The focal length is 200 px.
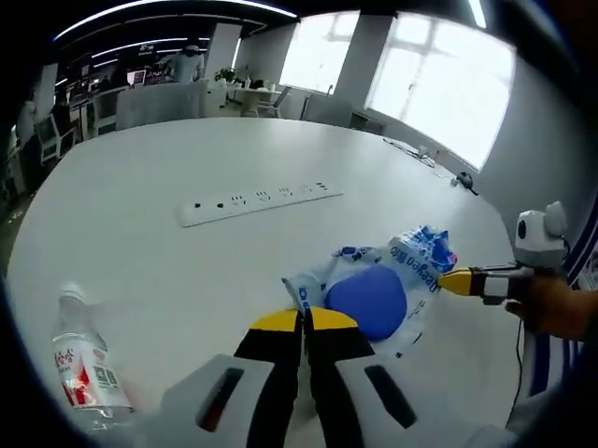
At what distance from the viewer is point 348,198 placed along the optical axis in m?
0.372

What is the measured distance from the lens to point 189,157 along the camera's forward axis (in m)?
0.351

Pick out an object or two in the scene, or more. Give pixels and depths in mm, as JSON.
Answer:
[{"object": "white table", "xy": [140, 168], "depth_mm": 281}, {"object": "wipes pack", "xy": [378, 287], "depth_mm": 167}]

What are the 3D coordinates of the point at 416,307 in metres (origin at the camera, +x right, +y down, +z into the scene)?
(0.124, 0.095, 0.177)

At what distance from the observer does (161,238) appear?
7.40 inches

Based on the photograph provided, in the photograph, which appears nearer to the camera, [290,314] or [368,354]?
[368,354]

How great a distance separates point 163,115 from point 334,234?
850mm

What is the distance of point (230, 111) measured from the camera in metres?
3.985

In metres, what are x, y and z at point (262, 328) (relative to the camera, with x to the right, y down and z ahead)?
(-0.021, 0.054, 0.088)

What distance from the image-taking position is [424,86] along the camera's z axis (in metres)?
1.607

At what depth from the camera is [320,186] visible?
38.1 centimetres

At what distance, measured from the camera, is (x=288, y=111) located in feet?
11.484

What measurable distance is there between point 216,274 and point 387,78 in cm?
289.6

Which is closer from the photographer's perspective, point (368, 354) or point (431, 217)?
point (368, 354)

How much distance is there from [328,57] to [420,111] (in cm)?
194.2

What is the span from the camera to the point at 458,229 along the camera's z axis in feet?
1.419

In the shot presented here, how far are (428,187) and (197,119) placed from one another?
0.917 m

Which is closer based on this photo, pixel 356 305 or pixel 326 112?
pixel 356 305
